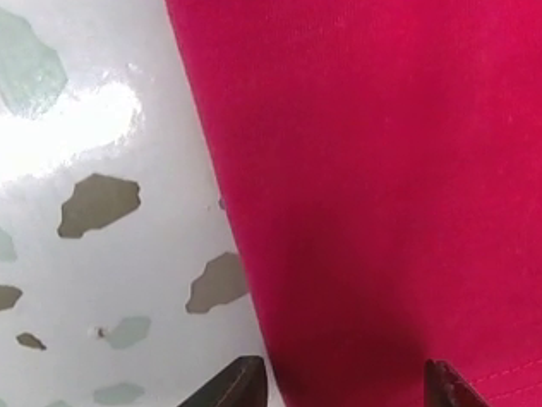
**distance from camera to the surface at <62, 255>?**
Around 14.5 centimeters

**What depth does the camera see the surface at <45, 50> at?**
Around 12.7 centimeters

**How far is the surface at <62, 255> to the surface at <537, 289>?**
Around 10.5 centimeters

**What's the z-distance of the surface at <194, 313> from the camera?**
Around 15.2 centimeters

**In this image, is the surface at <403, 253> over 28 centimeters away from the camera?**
No

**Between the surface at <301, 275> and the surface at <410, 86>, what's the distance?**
Around 4.6 centimeters

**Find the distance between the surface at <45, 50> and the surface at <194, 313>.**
Around 6.1 centimeters

